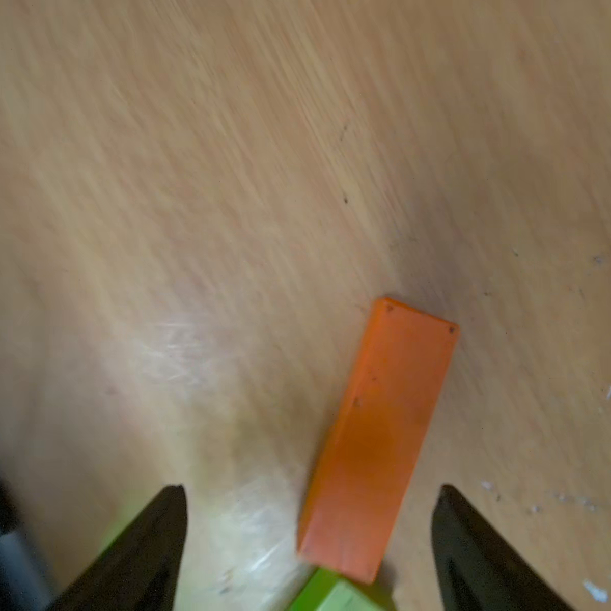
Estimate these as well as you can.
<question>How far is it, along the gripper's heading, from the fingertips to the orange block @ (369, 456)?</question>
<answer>2.0 cm.</answer>
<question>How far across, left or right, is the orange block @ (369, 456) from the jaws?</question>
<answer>Right by 2.3 cm.</answer>
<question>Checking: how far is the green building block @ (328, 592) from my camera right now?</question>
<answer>11.8 cm.</answer>
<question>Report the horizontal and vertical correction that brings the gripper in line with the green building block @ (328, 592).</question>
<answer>Right by 0.9 cm, down by 4.7 cm.</answer>
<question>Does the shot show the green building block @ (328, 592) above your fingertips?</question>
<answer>No.</answer>
